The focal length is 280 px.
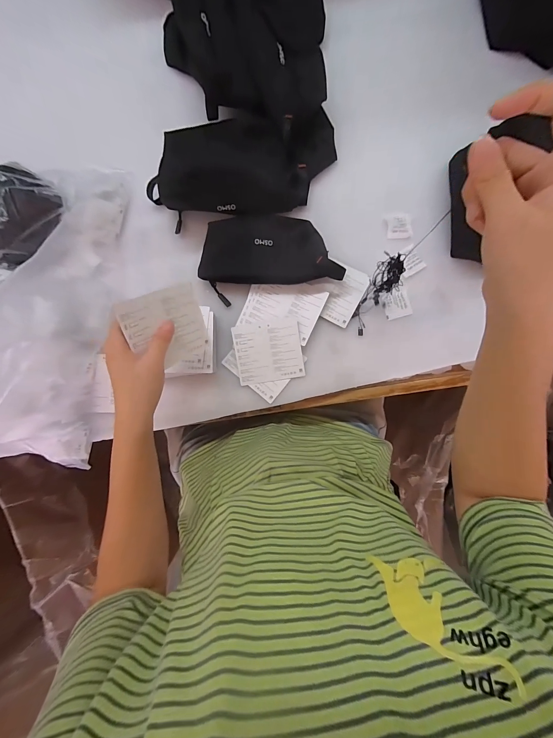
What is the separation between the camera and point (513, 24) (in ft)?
1.421

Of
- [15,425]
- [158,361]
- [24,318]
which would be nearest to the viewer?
[158,361]

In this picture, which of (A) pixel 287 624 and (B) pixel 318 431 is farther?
(B) pixel 318 431

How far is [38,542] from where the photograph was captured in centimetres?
61.5

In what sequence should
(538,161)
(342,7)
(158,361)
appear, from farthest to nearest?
1. (342,7)
2. (158,361)
3. (538,161)

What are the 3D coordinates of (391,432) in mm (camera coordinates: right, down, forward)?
(284, 156, 695)

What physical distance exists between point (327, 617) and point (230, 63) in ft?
2.134

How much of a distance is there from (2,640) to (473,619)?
4.291ft

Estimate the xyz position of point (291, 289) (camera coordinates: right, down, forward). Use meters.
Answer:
(0.024, -0.121, 0.430)

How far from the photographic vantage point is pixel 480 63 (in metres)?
0.459

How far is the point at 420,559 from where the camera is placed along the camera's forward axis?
0.754 feet

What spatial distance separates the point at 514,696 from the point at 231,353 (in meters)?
0.400

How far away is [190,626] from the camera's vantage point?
0.688 feet

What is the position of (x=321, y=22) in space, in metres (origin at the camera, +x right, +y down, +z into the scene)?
(0.071, -0.545, 0.444)

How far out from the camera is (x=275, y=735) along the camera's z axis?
0.155 meters

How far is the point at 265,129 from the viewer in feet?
1.364

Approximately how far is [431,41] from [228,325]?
0.566 m

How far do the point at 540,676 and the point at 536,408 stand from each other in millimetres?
172

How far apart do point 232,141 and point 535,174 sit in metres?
0.396

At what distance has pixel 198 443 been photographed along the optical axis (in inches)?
19.73

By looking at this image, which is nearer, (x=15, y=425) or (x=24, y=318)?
(x=24, y=318)

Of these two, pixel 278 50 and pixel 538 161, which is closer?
pixel 538 161

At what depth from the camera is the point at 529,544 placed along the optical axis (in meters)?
0.227
